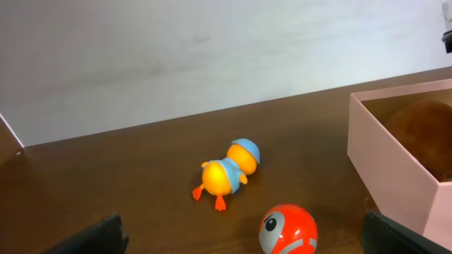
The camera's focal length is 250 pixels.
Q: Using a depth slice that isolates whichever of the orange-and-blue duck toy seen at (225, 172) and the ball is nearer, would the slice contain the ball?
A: yes
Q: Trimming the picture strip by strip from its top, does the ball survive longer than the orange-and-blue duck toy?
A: yes
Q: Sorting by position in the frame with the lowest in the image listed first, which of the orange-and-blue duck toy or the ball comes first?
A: the ball
